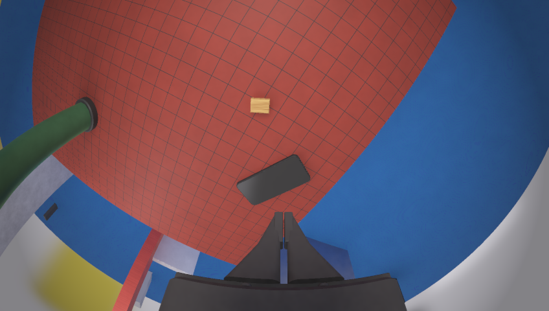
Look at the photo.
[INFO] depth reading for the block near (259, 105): 32.9 cm
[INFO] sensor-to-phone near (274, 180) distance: 40.8 cm
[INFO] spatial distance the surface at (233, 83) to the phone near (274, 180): 20.8 cm
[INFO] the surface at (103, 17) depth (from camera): 23.5 cm
